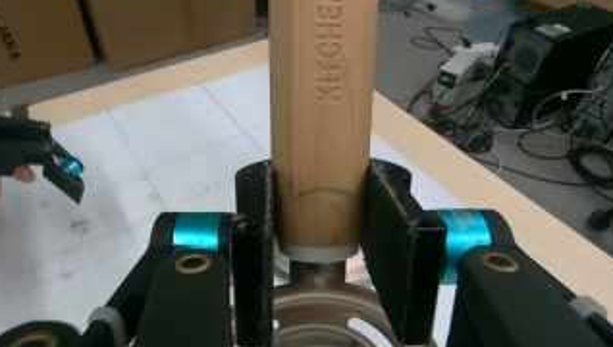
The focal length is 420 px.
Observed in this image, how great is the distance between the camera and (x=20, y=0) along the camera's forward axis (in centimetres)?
152.4

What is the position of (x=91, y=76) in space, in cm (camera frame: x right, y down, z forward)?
(-95.1, -43.2, 178.8)

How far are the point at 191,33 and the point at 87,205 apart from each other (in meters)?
1.740

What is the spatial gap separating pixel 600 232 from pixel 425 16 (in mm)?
1579

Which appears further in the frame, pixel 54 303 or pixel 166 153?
pixel 166 153

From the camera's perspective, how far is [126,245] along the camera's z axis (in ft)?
1.212

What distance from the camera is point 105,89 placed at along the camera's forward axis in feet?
1.919

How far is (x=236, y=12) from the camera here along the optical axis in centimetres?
205.1

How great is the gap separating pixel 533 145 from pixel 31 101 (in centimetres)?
195.4

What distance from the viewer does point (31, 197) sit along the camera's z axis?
0.405 metres

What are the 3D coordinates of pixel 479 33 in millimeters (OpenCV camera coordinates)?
(910, -742, 2302)

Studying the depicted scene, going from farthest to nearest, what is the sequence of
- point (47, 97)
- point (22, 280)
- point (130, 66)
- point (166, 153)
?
point (130, 66) → point (47, 97) → point (166, 153) → point (22, 280)

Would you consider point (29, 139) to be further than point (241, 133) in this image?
No

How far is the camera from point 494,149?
1575mm

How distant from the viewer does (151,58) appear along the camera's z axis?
1.904m

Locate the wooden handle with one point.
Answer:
(320, 93)

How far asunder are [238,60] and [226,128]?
0.630 feet

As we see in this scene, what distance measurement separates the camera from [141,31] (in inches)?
70.92
